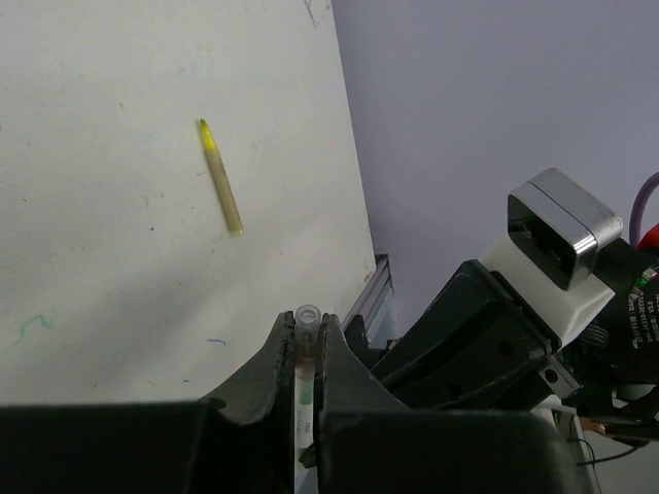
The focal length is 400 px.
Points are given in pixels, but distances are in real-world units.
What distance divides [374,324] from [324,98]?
15.44 inches

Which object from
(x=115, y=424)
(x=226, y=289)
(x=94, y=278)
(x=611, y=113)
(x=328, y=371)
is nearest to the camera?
(x=115, y=424)

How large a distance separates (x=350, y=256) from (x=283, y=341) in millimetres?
537

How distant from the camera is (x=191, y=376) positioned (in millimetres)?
317

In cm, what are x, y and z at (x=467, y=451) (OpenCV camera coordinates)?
(1.1, 1.6, 3.2)

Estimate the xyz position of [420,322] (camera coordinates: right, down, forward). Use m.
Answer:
(0.044, 0.037, 0.208)

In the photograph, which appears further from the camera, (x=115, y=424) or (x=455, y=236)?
(x=455, y=236)

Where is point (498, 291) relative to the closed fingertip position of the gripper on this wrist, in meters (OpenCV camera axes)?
(0.088, -0.004, 0.047)

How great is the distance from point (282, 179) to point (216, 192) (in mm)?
118

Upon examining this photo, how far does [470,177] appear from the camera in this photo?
0.70 m

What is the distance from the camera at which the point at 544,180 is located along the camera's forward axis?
171 millimetres

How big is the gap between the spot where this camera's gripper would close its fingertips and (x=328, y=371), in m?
0.06

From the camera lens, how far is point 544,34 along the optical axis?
22.96 inches

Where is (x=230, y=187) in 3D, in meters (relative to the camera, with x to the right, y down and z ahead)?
(-0.095, -0.056, 0.359)

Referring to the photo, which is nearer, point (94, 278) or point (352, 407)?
point (352, 407)

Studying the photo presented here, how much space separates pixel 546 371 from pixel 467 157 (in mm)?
562

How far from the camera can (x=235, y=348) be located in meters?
0.37

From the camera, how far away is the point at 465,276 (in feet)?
0.66

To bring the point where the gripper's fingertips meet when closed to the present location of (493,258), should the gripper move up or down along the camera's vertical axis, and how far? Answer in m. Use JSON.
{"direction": "up", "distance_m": 0.020}

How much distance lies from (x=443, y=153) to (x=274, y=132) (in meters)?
0.36

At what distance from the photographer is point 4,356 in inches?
7.90

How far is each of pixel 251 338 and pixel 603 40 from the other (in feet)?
2.05

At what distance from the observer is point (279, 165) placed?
0.46 meters

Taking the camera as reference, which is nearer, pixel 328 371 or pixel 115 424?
pixel 115 424

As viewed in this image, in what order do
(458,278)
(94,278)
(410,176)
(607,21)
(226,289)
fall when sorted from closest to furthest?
(458,278)
(94,278)
(226,289)
(607,21)
(410,176)

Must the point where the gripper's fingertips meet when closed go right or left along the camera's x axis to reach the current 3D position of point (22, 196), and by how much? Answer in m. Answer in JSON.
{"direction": "left", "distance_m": 0.159}

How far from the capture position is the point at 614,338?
21.8cm
